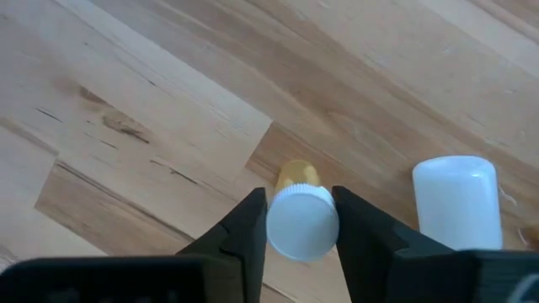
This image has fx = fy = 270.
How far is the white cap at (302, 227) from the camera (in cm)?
9.0
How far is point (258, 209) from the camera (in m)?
0.084
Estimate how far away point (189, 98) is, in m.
0.153
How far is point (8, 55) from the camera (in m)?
0.159
